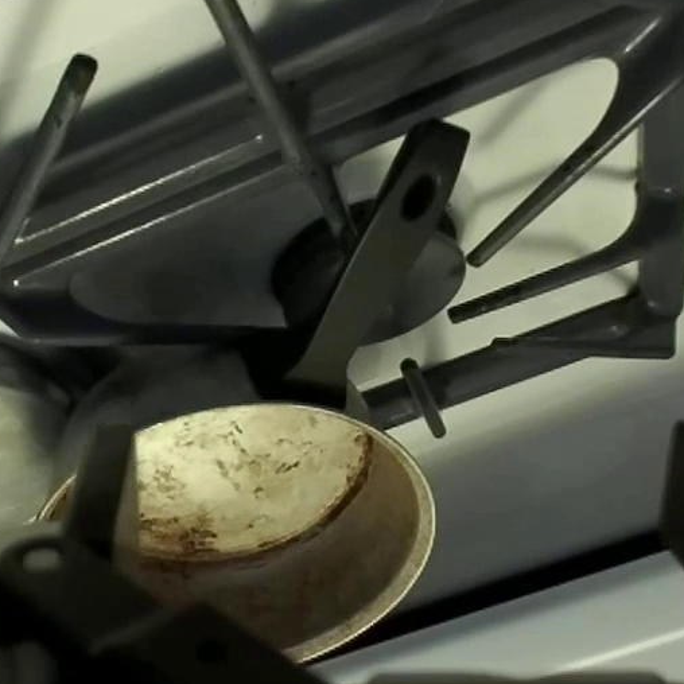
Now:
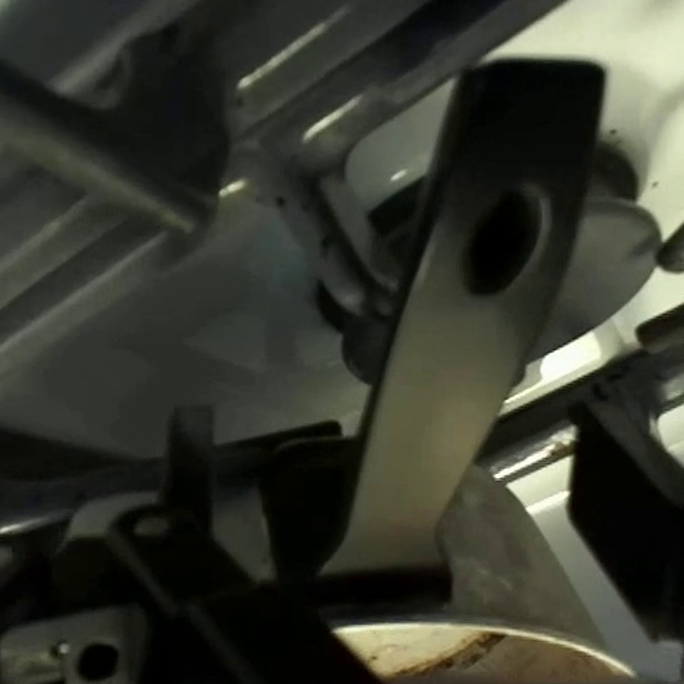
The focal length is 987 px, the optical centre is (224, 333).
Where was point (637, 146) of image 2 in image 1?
[459, 218]
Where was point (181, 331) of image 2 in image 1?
[194, 270]
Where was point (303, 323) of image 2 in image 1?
[260, 285]
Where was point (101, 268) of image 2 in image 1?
[215, 191]
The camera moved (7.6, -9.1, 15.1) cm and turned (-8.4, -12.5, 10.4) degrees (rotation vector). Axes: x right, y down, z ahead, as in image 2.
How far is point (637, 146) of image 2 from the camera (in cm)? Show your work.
Same point in image 1: (459, 218)
Lens distortion: small
Corrected for the turn = (459, 218) rotated by (8.4, 12.5, -10.4) degrees = (672, -15)
Parallax in y = -15 - 146 = -161 px
Pixels from centre = -15 - 333 = -348 px
Depth = (focal length · move down - pixels from centre · move ahead) / parallax = (987 · (-9.1) - (-348) · 15.1) / (-161) = (-8981.7 - (-5254.8)) / (-161) = -3726.9 / (-161) = 23.1 cm
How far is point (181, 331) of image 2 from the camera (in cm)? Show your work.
Same point in image 1: (194, 270)
Lens distortion: small
Corrected for the turn = (194, 270) rotated by (8.4, 12.5, -10.4) degrees = (387, 107)
Parallax in y = 107 - 331 = -224 px
Pixels from centre = 107 - 333 = -226 px
Depth = (focal length · move down - pixels from centre · move ahead) / parallax = (987 · (-9.1) - (-226) · 15.1) / (-224) = (-8981.7 - (-3412.6)) / (-224) = -5569.1 / (-224) = 24.9 cm
